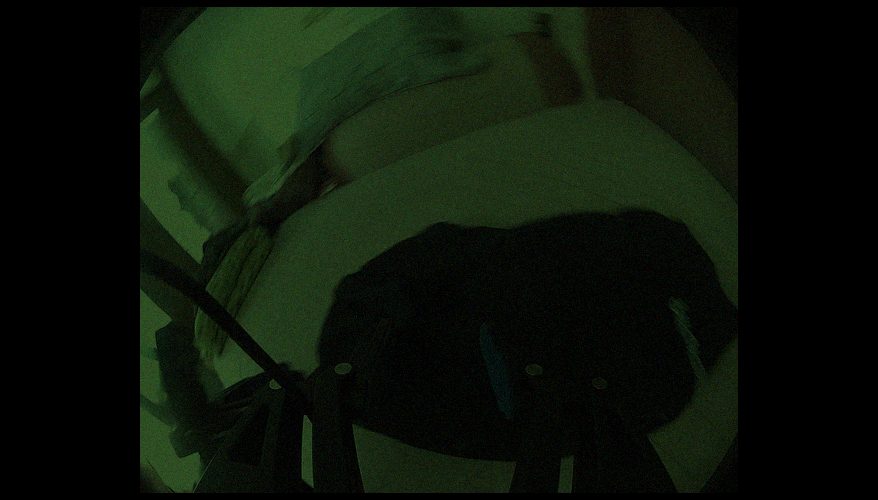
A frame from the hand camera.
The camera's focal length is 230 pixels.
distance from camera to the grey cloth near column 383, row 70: 16.0in
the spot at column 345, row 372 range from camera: 2.8in
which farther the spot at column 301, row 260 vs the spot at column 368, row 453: the spot at column 301, row 260
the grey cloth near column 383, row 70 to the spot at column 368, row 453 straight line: 27.9in
